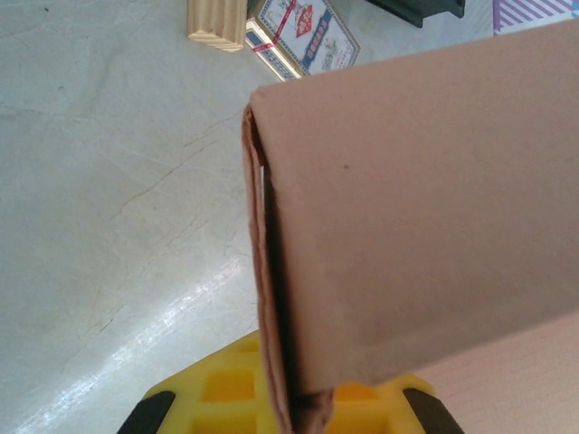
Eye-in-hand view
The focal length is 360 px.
- What's the distance from my viewpoint to the printed carton at pixel [304, 36]?
- about 222 millimetres
- farther from camera: the point at [215, 75] or the point at [14, 395]?
- the point at [215, 75]
- In this picture, how far from the camera is the point at [447, 246]?
- about 52 millimetres
- The point at [278, 136] is how far from the camera?
- about 61 millimetres
- am i right that the point at [79, 115] is further from camera than the point at [159, 197]
- no
- Say the depth of the point at [172, 178].
- about 194 millimetres
- how far between the point at [447, 246] and the point at [172, 178]
- about 167 millimetres
